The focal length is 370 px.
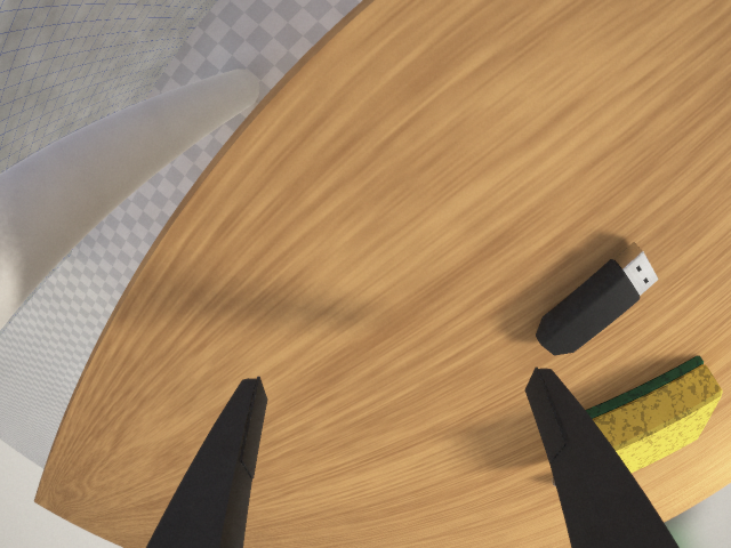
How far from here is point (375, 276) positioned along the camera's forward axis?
0.109 m

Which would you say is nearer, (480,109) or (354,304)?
(480,109)

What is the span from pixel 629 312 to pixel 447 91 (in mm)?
109

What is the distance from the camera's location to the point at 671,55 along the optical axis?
0.065 m

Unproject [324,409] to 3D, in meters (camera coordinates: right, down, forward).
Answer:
(-0.017, 0.057, 0.149)

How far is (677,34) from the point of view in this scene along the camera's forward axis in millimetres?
61

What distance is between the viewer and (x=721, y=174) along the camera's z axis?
0.272 ft

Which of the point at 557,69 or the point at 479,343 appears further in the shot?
the point at 479,343

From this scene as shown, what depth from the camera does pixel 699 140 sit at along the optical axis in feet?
0.255

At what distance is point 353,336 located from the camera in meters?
0.123

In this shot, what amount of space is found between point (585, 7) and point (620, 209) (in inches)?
2.36

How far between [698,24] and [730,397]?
0.906ft

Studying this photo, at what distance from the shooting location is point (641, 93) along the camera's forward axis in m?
0.073

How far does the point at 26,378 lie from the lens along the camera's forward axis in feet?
4.552

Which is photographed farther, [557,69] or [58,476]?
[58,476]

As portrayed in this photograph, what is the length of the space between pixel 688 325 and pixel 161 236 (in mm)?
214

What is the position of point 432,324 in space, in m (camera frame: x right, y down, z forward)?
(0.022, 0.017, 0.120)
